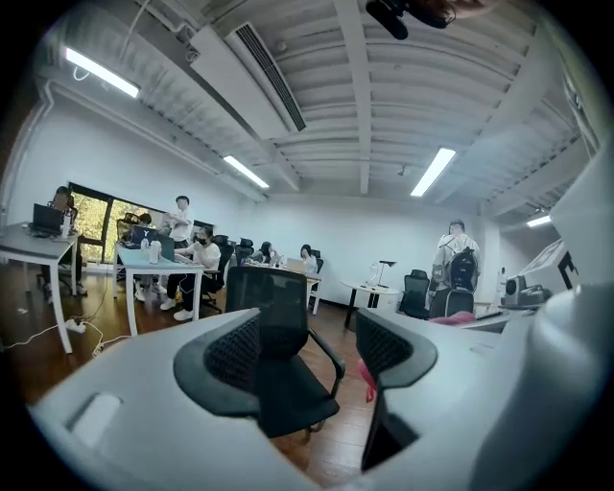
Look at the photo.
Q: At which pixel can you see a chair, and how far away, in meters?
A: (279, 344), 0.69 meters
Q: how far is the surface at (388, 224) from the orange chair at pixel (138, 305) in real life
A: not in this picture
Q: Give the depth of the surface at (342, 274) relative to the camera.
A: 3.13 meters
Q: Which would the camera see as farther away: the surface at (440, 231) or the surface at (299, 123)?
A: the surface at (440, 231)
